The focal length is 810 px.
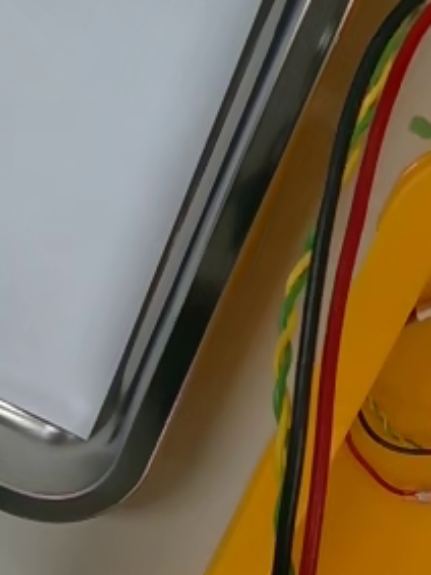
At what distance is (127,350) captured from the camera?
0.279 meters

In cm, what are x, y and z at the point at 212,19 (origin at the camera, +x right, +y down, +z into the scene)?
(0.0, -7.9, 24.7)

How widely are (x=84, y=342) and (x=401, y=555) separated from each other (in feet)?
0.455

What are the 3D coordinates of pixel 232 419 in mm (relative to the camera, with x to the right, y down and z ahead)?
(6, 48, 287)

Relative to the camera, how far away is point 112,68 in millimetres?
255

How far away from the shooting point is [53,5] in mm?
253

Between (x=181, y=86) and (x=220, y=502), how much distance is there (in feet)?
0.490

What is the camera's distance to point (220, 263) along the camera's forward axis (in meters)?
0.237

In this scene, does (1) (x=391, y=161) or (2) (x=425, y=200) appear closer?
(2) (x=425, y=200)

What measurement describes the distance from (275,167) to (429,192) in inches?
2.15

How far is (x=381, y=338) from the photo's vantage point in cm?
19.8

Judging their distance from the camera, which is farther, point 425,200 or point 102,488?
point 102,488

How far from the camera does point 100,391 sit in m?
0.285

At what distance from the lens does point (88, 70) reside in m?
0.257

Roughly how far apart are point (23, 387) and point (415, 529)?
0.150 meters

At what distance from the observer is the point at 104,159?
0.863ft

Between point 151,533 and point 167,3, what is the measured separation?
0.188 metres

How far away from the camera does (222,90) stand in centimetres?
25.1

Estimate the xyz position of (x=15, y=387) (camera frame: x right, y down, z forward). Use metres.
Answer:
(-0.071, 0.036, 0.290)

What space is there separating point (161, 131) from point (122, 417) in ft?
0.311
